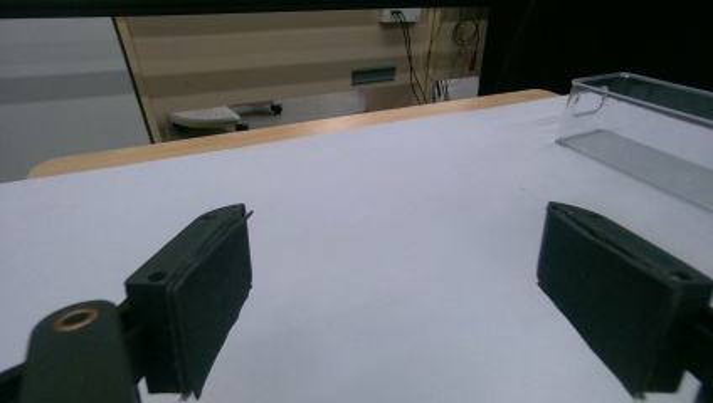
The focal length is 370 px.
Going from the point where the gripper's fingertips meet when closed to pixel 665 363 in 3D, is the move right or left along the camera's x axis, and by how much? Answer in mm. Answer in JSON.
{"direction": "right", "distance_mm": 44}

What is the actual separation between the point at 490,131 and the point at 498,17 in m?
1.149

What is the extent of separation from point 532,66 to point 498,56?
0.436 feet

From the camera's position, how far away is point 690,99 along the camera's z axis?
1.247 feet

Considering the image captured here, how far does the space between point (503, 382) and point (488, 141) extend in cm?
31.1

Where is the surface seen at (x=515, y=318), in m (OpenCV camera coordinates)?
(0.095, 0.070, 0.217)

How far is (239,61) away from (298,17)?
10.58 inches

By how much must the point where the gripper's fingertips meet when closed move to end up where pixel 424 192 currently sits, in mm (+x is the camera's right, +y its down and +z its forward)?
(52, -14, 223)

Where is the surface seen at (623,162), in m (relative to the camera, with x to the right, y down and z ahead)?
(0.278, -0.040, 0.376)

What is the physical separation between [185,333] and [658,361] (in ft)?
0.277

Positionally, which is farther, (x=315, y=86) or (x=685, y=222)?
(x=315, y=86)

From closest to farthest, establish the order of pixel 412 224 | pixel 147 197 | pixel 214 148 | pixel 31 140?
pixel 412 224 → pixel 147 197 → pixel 214 148 → pixel 31 140

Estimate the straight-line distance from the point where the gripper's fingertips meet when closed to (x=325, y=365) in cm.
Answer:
11.2

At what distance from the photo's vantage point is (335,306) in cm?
22.1

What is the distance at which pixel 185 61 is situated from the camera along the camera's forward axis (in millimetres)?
1261

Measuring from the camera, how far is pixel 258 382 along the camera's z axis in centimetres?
17.9

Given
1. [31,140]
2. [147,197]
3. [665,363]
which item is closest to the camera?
[665,363]

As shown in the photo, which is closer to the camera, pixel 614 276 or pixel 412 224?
pixel 614 276

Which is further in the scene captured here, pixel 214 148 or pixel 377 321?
pixel 214 148

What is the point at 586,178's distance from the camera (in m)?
0.366

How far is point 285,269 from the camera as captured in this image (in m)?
0.247

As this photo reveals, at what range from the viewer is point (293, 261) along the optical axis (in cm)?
25.4

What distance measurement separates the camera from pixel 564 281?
0.087 m

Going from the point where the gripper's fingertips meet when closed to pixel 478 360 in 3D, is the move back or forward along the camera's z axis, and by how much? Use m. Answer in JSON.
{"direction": "forward", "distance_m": 0.080}

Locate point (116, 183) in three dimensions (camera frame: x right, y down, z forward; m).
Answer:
(-0.220, -0.016, 0.334)

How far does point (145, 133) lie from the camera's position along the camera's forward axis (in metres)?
1.299

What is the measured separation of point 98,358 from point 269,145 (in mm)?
376
